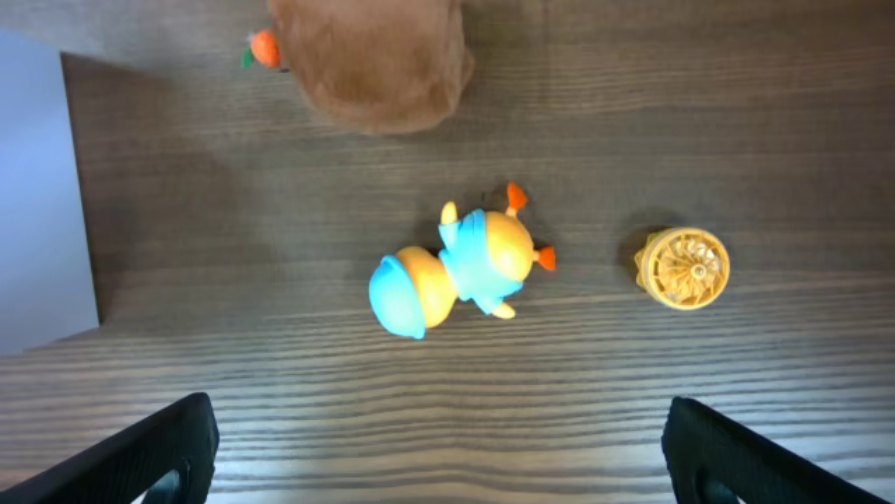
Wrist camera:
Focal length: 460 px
Q1. From the camera's view, can you rule out the yellow toy at (681,259) being to the right of the brown plush toy at (374,53)? Return JSON.
A1. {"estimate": "no"}

Q2. In a horizontally flipped copy of this image, which side of the brown plush toy at (374,53) would the yellow toy at (681,259) be on, right or left? Return JSON.
A2. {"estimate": "left"}

Q3. If a printer prints this photo starting from its bottom edge, which of the brown plush toy at (374,53) or the yellow toy at (681,259) gets printed first? Return JSON.
A3. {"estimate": "the yellow toy"}

